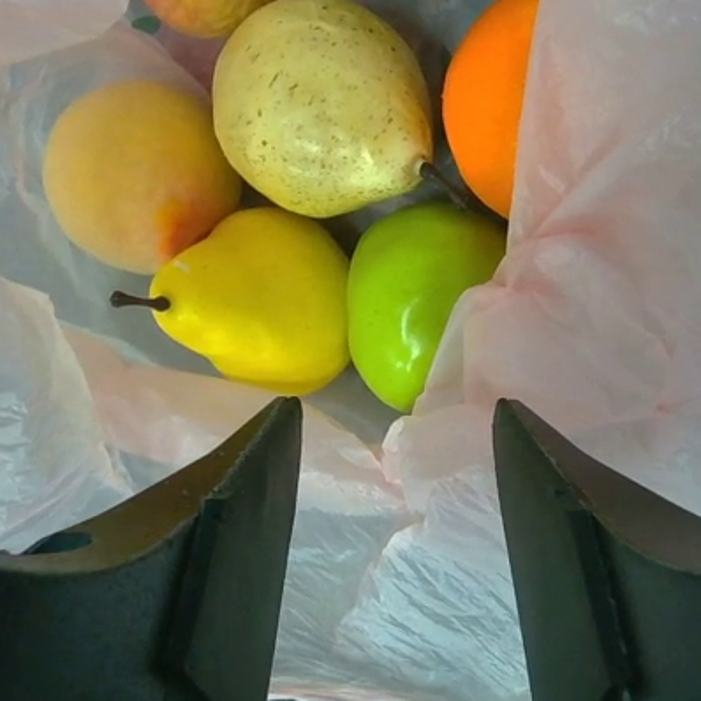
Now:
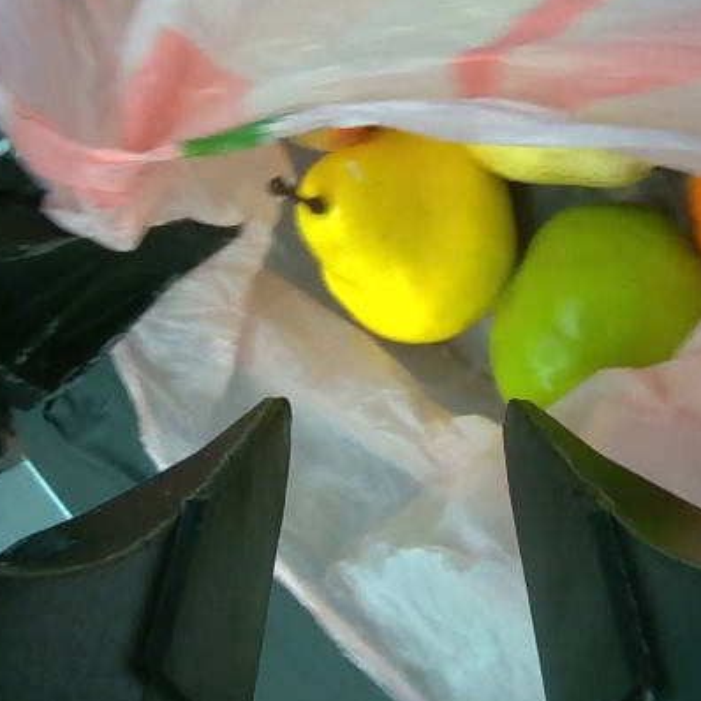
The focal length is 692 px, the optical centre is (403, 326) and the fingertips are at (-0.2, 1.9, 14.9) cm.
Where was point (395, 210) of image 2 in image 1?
[228, 281]
